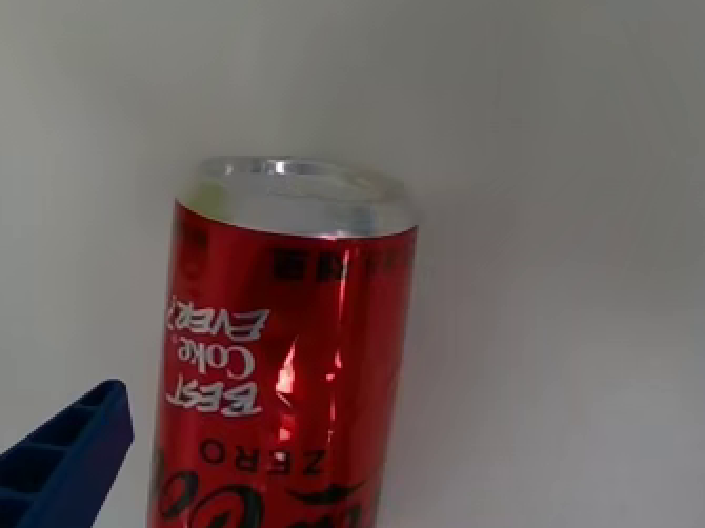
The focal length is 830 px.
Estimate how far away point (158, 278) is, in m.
0.218
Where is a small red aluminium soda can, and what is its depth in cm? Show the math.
Location: (272, 428)
Endpoints: (158, 409), (388, 431)
Apparent size = sqrt((388 - 158)^2 + (431 - 409)^2) = 231 px
Actual size: about 4.9 cm
Distance from the camera = focal length * actual size / apparent size = 830 * 4.9 / 231 = 17.6 cm
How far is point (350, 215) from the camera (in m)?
0.166
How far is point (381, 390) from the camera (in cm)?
17.8
